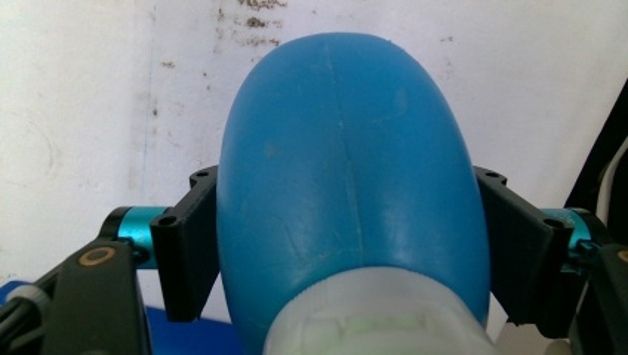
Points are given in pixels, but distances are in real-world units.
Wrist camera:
Measured point to point, pixel (459, 27) and pixel (224, 122) are 161mm apart.
Pixel (459, 27) sits 197mm from the camera.
From the viewpoint of this photo, pixel (553, 333) is 79mm away.
The range from the camera to pixel (33, 45) is 200mm.
Of pixel (184, 261) and pixel (95, 127), the one in front from the camera's view is pixel (184, 261).
The straight-line distance between pixel (33, 45) and pixel (19, 85) is 28mm.
